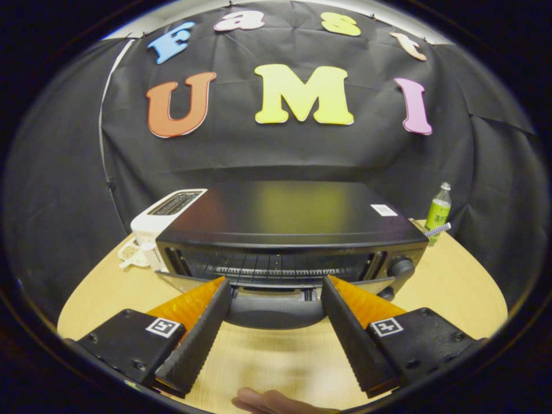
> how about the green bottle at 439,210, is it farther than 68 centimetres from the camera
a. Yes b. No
b
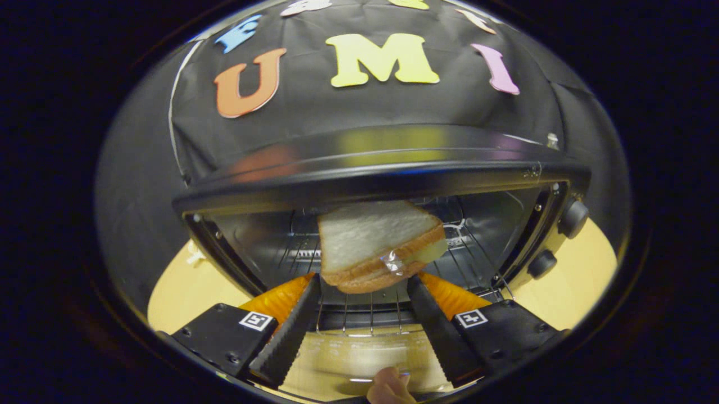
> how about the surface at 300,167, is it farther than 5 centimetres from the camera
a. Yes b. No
a
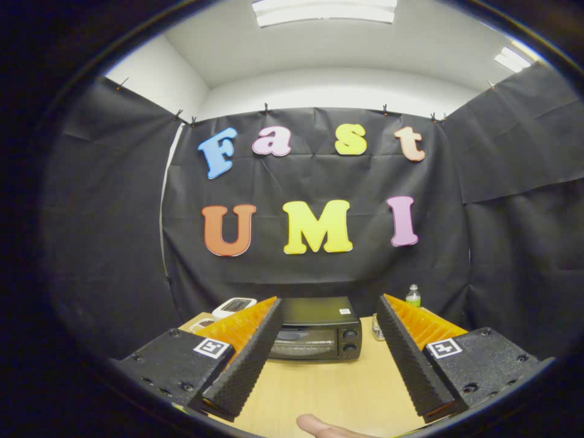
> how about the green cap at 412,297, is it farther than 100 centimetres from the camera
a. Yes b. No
b
